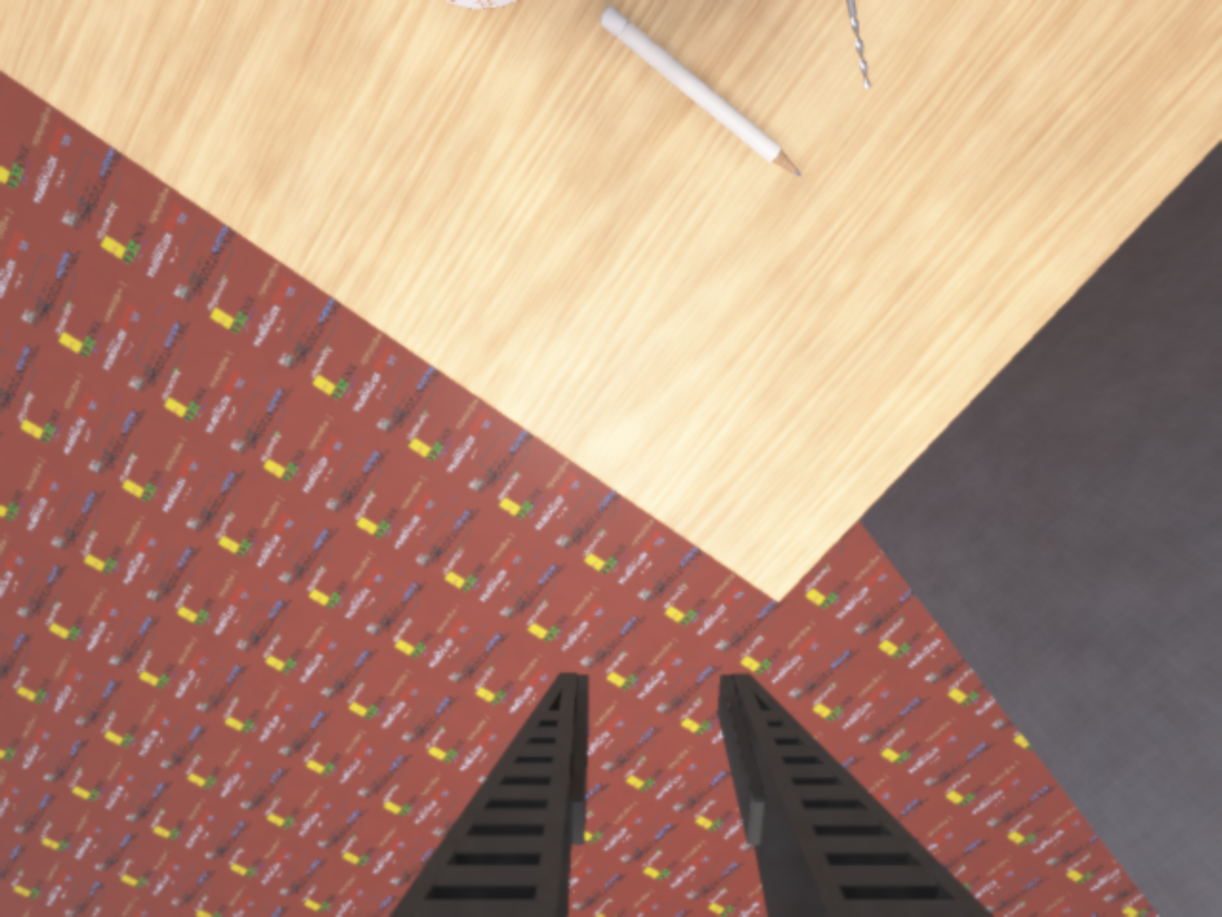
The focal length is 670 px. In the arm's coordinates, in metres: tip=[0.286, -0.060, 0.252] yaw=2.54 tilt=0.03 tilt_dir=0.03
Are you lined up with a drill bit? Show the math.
Drill bit: at (858, 41)
Spot straight below the gripper: (634, 385)
Gap right in the picture ≈ 0.097 m
Gap up in the picture ≈ 0.160 m
Picture right, in the arm's axes = (cos(yaw), sin(yaw)) = (cos(2.54), sin(2.54)) = (-0.824, 0.566)
Picture up, in the arm's axes = (-sin(yaw), cos(yaw)) = (-0.566, -0.824)
Move = gap right * picture right + gap up * picture up = 0.097 * (-0.824, 0.566) + 0.160 * (-0.566, -0.824) = (-0.170, -0.077) m
New position = tip + move = (0.286, -0.060) + (-0.170, -0.077) = (0.116, -0.137) m
Length of the move = sqrt((-0.170)^2 + (-0.077)^2) = 0.187 m
Lined up (within 0.02 m)? 0.187 >= 0.02, so no
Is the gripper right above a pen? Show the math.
Pen: at (695, 88)
Spot straight below the gripper: (634, 385)
Gap right in the picture ≈ 0.024 m
Gap up in the picture ≈ 0.139 m
Picture right, in the arm's axes = (cos(yaw), sin(yaw)) = (cos(2.54), sin(2.54)) = (-0.824, 0.566)
Picture up, in the arm's axes = (-sin(yaw), cos(yaw)) = (-0.566, -0.824)
Move = gap right * picture right + gap up * picture up = 0.024 * (-0.824, 0.566) + 0.139 * (-0.566, -0.824) = (-0.098, -0.101) m
New position = tip + move = (0.286, -0.060) + (-0.098, -0.101) = (0.188, -0.161) m
Length of the move = sqrt((-0.098)^2 + (-0.101)^2) = 0.141 m
Lined up (within 0.02 m)? 0.141 >= 0.02, so no
